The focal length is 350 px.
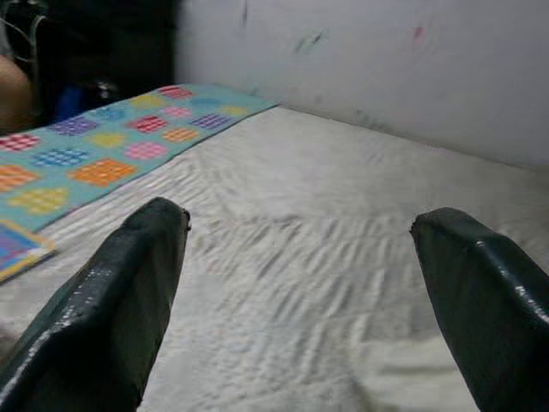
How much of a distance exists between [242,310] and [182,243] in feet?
1.707

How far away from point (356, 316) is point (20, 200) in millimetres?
769

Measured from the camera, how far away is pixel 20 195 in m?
0.809

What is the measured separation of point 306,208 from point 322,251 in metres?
0.164

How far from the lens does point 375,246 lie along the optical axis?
78.1 centimetres

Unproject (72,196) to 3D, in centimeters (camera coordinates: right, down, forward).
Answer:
(-48.0, -1.4, 82.6)

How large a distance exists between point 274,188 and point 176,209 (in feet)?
2.820

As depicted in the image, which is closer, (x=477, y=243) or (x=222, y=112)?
(x=477, y=243)

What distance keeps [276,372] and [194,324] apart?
149 millimetres

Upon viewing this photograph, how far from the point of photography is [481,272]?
7.1 centimetres

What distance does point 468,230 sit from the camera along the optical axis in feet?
0.264

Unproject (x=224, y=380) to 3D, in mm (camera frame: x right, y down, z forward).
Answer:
(-70, 246, 481)

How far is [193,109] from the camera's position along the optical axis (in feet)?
4.627

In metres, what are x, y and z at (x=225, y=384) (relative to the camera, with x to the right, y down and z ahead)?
(-0.068, 0.248, 0.477)

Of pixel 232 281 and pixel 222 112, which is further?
pixel 222 112

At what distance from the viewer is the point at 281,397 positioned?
47.0 centimetres

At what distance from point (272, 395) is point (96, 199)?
0.610 meters

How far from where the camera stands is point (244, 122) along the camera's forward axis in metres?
1.371

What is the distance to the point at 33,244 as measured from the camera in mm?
671

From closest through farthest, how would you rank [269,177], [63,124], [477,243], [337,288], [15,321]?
[477,243], [15,321], [337,288], [269,177], [63,124]

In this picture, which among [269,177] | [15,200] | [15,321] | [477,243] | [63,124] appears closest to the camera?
[477,243]

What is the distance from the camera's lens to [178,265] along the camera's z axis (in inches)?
3.70
